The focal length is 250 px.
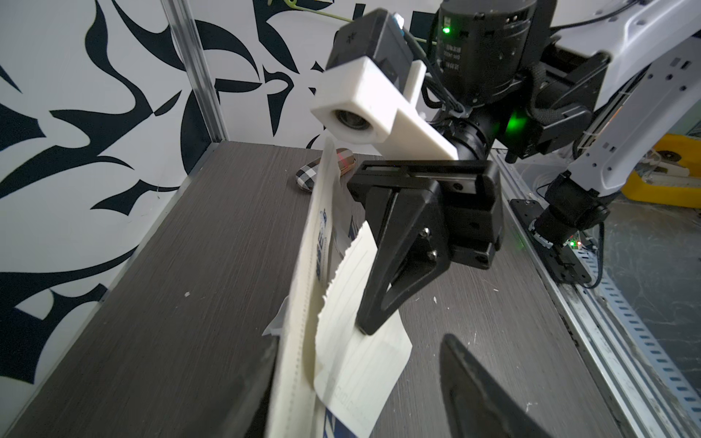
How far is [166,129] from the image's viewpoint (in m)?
0.485

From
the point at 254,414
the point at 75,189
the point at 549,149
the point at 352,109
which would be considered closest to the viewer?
the point at 254,414

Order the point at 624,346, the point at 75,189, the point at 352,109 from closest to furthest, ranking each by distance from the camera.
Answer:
1. the point at 352,109
2. the point at 75,189
3. the point at 624,346

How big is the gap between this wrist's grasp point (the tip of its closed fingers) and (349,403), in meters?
0.043

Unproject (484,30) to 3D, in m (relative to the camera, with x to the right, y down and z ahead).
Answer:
(0.074, -0.098, 0.142)

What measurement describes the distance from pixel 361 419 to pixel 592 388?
0.406 meters

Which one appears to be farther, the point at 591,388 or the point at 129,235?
the point at 129,235

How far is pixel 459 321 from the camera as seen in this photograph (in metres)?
0.382

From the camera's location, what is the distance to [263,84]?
1.955 feet

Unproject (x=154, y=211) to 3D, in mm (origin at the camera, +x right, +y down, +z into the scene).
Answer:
(-380, 2, 459)

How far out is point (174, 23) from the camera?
1.602 ft

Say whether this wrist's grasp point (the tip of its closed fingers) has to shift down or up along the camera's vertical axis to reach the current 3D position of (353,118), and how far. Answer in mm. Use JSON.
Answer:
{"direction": "up", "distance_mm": 91}

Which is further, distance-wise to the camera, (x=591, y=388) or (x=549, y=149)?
(x=591, y=388)

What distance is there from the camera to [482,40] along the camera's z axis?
14.6cm

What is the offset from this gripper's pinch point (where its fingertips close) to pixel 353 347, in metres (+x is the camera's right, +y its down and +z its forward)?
(-0.002, 0.014, 0.027)

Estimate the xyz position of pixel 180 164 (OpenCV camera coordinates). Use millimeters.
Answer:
(-380, -93, 527)

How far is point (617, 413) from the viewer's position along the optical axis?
0.323 metres

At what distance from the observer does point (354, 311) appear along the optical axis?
126mm

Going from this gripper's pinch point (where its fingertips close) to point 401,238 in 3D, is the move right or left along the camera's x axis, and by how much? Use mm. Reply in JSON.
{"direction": "right", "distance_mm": 25}

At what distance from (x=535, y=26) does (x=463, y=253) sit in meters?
0.143

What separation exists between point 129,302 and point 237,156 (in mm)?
354

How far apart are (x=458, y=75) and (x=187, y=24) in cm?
60.3

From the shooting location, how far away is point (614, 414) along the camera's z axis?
32.2 cm

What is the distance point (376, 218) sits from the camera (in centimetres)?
15.4

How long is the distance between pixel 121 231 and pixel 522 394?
635 millimetres

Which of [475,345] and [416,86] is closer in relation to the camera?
[416,86]

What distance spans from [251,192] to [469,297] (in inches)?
18.31
